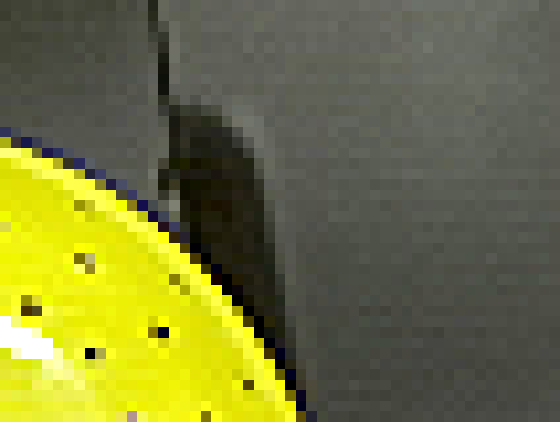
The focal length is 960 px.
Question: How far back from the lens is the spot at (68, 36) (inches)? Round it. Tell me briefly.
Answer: Approximately 20 in.

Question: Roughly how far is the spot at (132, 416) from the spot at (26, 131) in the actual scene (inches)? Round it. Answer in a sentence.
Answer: They're about 15 in apart.

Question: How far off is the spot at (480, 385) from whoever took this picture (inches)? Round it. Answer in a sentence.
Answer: It's about 16 in away.

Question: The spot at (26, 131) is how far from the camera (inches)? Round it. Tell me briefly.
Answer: About 20 in from the camera.

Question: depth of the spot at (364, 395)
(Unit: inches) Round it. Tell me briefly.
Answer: Depth: 16 in.

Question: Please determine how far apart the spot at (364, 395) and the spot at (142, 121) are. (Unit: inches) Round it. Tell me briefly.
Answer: Around 7 in, point to point.

